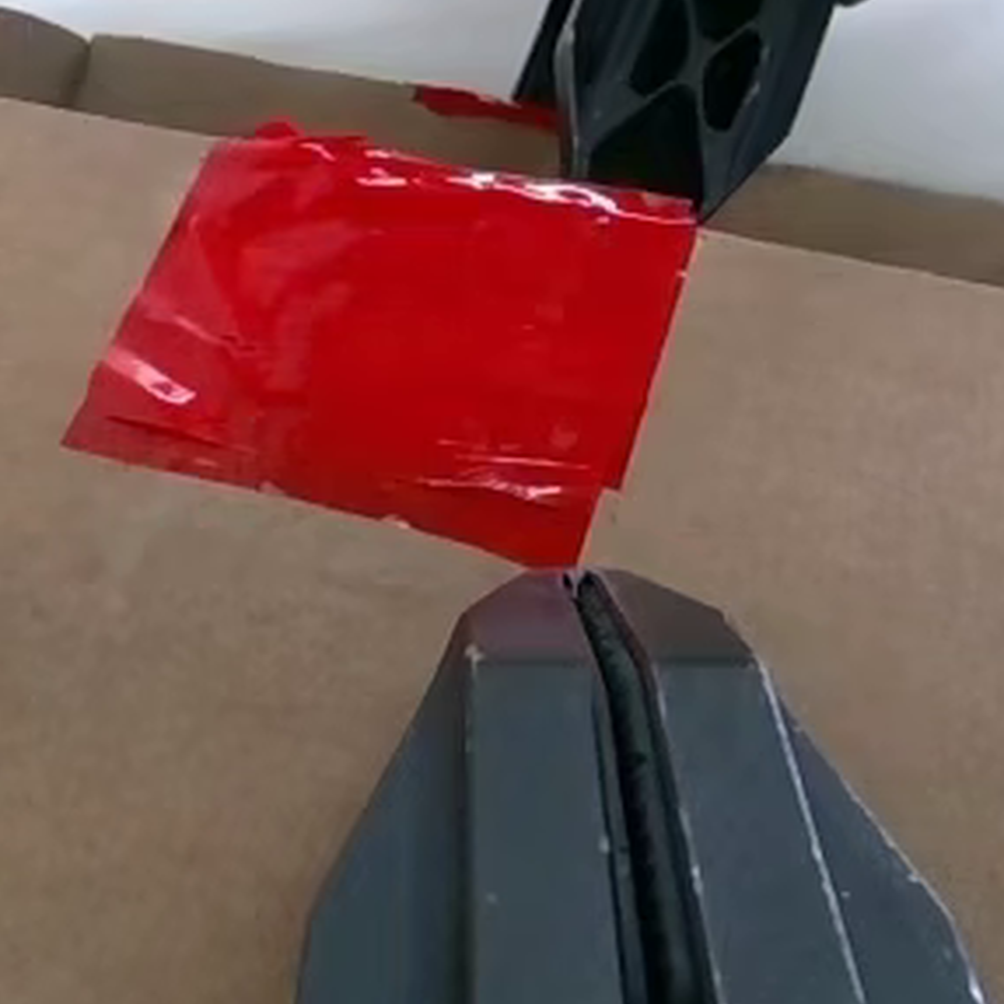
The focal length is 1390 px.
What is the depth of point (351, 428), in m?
0.113
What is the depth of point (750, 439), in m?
0.114
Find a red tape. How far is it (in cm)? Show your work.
Position in the image: (376, 334)
Endpoints: (152, 269), (647, 393)
Span in the image = sqrt((647 - 152)**2 + (393 - 269)**2) = 510 px
Physical span ~ 4.5 cm
Depth = focal length * physical span / span in the image = 1390 * 4.5 / 510 = 12.3 cm
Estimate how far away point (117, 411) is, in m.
0.114
